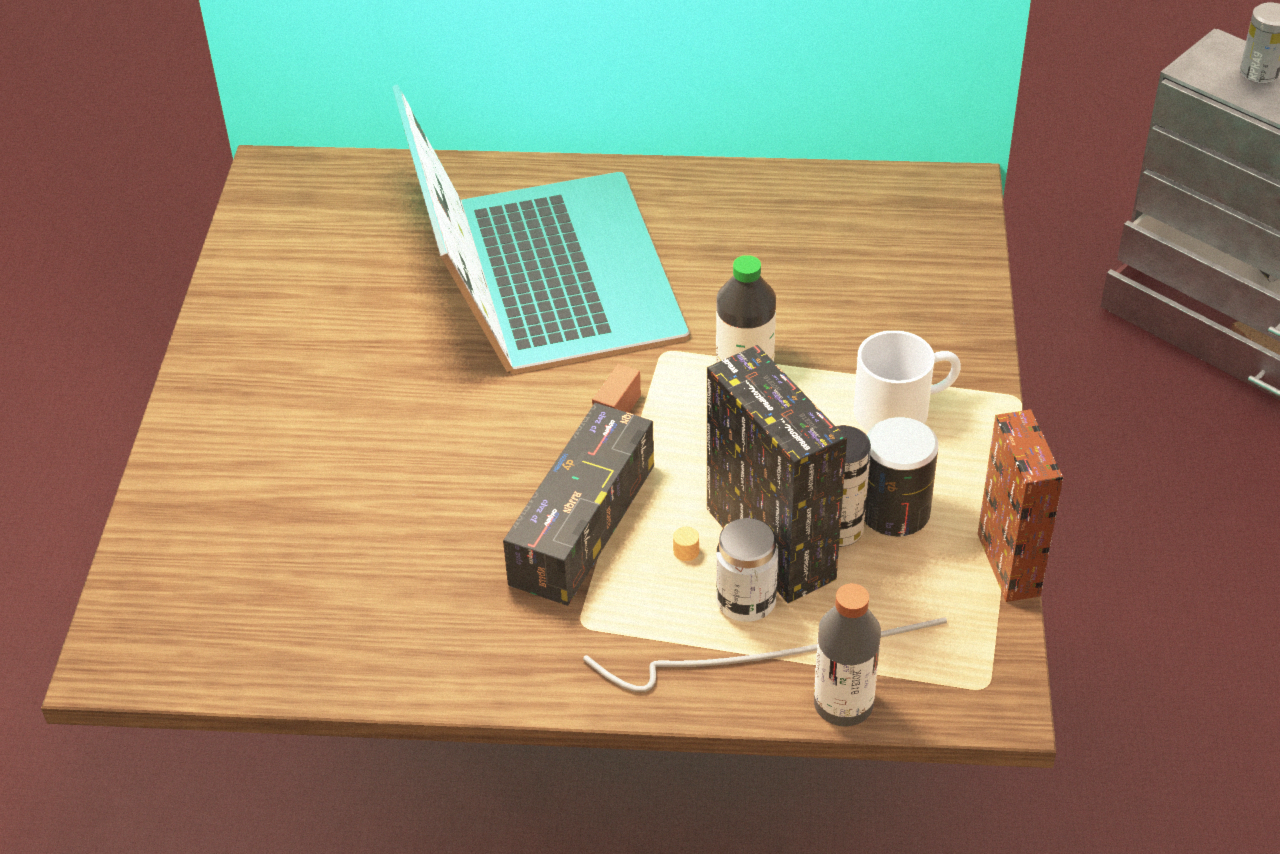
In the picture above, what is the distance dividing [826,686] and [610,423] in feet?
1.291

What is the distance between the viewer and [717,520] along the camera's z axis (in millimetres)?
2059

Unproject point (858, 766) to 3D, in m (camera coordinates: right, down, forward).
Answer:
(0.329, 0.512, 2.949)

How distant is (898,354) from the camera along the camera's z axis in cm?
216.1

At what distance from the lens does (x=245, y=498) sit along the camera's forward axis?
210.3 centimetres

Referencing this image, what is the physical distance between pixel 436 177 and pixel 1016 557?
32.08 inches

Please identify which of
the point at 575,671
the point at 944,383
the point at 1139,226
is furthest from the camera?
the point at 1139,226

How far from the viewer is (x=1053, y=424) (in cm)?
344.7

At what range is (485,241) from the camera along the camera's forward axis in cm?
237.6

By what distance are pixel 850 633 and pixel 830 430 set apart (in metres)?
0.199

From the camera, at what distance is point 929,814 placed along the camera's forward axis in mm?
2887

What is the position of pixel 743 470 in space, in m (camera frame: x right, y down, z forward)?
(0.103, 0.043, 1.947)

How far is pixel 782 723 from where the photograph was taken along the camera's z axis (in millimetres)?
1879

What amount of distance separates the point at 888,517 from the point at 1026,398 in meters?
1.546

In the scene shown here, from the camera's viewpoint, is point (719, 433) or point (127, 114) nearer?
point (719, 433)

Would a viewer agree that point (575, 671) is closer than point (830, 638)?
No

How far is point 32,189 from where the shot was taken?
13.074ft
